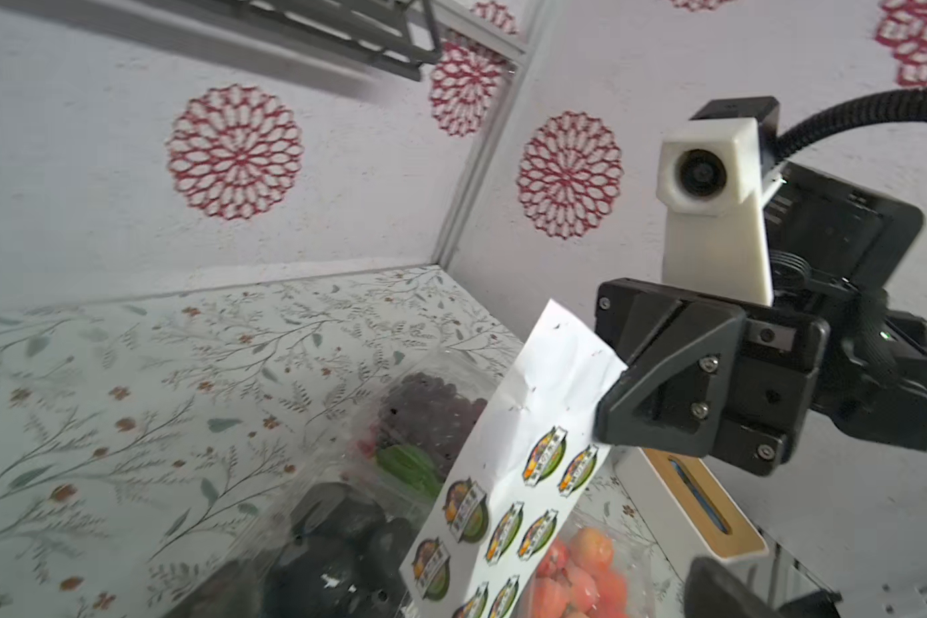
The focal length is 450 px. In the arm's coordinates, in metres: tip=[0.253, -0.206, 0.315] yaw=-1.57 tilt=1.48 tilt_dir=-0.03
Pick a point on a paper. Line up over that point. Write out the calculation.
Paper: pixel (529, 457)
Going straight down, the gripper lands: below the image
Offset right in the image ≈ 0.019 m
Offset up in the image ≈ 0.045 m
Image right, in the arm's axes = (cos(yaw), sin(yaw)) = (cos(-1.57), sin(-1.57)) = (0.001, -1.000)
Image up, in the arm's axes = (-sin(yaw), cos(yaw)) = (1.000, 0.001)
Move = offset right × image right + offset up × image up = 0.019 × (0.001, -1.000) + 0.045 × (1.000, 0.001) = (0.045, -0.019) m
New position = tip + move = (0.253, -0.206) + (0.045, -0.019) = (0.298, -0.225) m
Length of the move = √(0.045² + (-0.019)²) = 0.049 m
Lined up already (within 0.02 m)? 0.049 ≥ 0.02, so no
